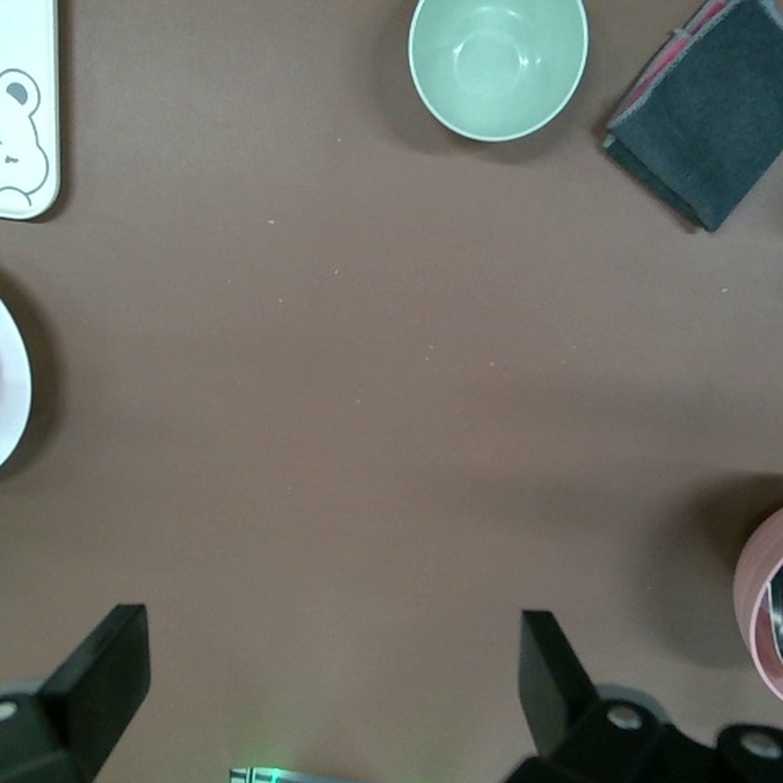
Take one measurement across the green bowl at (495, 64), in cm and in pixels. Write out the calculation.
True size ~ 11.8 cm
Edges: (411, 70), (581, 70)
Apparent size = 581 - 411 = 170 px
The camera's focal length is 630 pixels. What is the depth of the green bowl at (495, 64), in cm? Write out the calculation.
Depth = focal length * true size / apparent size = 630 * 11.8 / 170 = 43.7 cm
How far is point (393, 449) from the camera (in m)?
0.556
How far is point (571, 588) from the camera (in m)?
0.586
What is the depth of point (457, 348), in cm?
52.9
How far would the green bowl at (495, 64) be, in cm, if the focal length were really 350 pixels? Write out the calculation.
Depth = focal length * true size / apparent size = 350 * 11.8 / 170 = 24.3 cm
